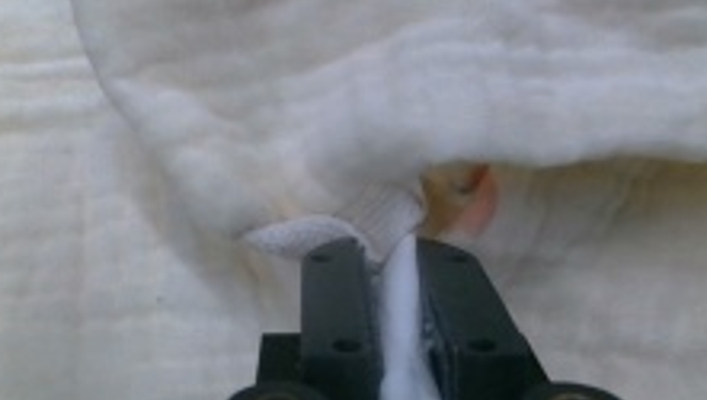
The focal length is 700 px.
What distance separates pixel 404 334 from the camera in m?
0.091

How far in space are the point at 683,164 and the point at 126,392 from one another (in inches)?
4.02

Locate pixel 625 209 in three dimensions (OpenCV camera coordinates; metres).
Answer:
(0.046, 0.002, 0.121)

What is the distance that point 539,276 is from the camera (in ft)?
0.368

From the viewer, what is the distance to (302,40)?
0.440ft

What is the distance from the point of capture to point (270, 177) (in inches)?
4.75

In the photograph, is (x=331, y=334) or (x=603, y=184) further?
(x=603, y=184)

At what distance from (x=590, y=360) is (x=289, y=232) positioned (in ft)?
0.160

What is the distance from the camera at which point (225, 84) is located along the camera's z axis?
0.432 ft

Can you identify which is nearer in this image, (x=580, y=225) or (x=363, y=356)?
(x=363, y=356)

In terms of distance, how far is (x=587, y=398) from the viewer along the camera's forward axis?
0.235 feet

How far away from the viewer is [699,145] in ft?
0.375

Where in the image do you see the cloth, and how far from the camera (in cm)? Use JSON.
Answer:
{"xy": [638, 65], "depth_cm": 12.4}

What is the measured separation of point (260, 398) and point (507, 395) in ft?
0.092

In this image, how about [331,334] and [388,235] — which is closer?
[331,334]

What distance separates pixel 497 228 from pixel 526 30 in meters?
0.038

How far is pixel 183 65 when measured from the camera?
0.432 ft

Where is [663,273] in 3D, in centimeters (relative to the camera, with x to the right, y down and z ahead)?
(4.9, 1.2, 11.1)
